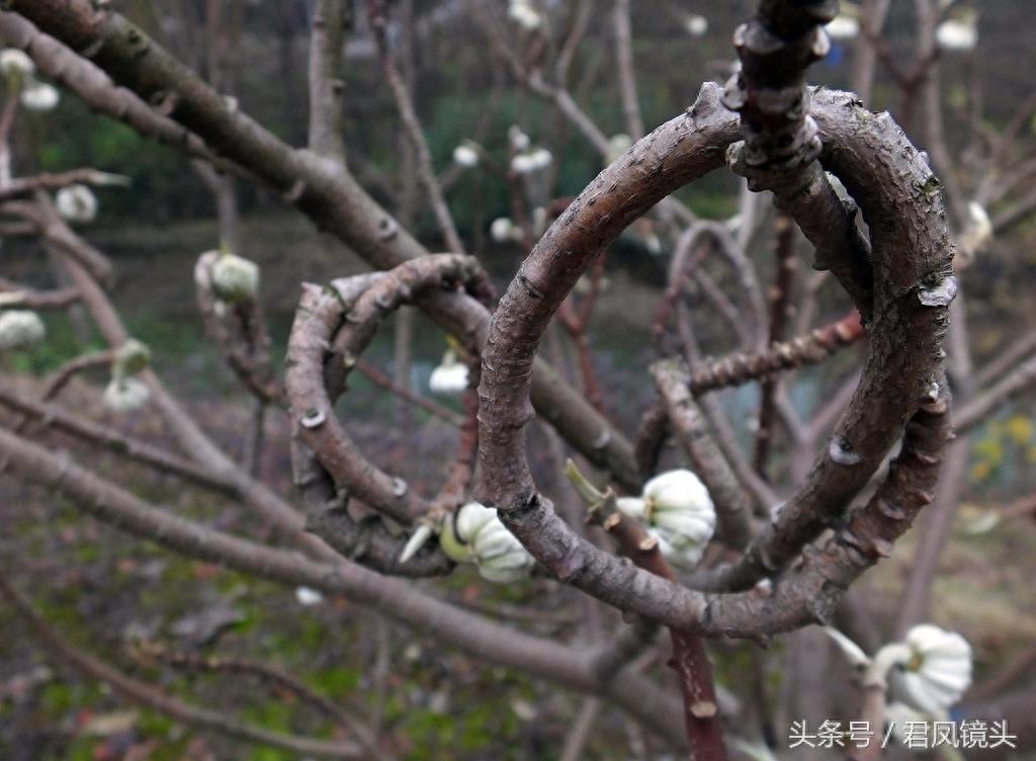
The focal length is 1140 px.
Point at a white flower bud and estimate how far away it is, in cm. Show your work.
Location: (675, 514)
Edge pixels: (651, 479), (701, 553)
Apparent size = √((701 - 651)² + (553 - 479)²) = 89 px
Real size ≈ 2.1 cm
Depth = focal length · real size / apparent size = 1140 · 2.1 / 89 = 26.9 cm
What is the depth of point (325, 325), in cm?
26.4
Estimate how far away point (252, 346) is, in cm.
38.4
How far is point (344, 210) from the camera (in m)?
0.328
